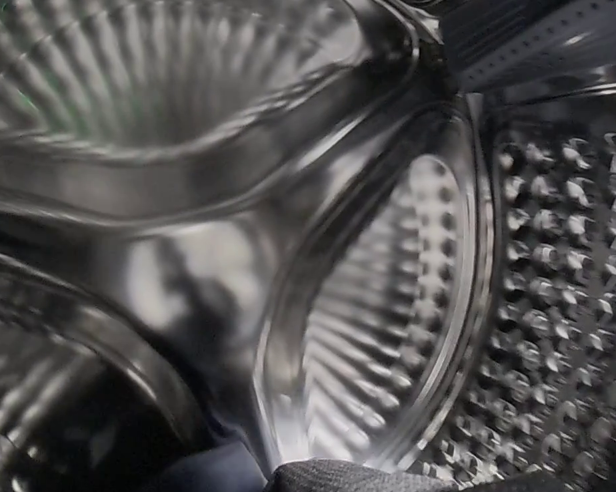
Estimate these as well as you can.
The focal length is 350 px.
Q: I'd like the distance from the camera to the surface at (x=85, y=342). I need it in millimetres.
A: 174
Q: For the log: distance between the surface at (x=340, y=189) and the surface at (x=485, y=193)? I need it in millimetres.
A: 158
Q: distance camera the surface at (x=485, y=193)
I need it in millimetres.
A: 298
Q: Judging from the image, how far is the surface at (x=85, y=342) from the surface at (x=216, y=164)? I need it in millimetres.
A: 126
Q: Could you estimate how far the surface at (x=279, y=196) is from the camera? I need it in millimetres.
A: 203
